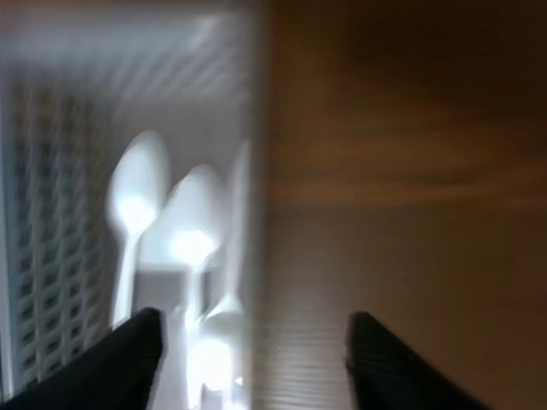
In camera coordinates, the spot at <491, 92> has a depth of 246 millimeters.
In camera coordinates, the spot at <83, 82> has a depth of 261 millimeters.
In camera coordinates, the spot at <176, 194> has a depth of 264 millimeters.
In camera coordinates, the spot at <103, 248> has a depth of 268 millimeters.
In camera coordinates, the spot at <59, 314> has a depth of 232 millimeters.
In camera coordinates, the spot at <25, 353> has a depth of 204 millimeters.
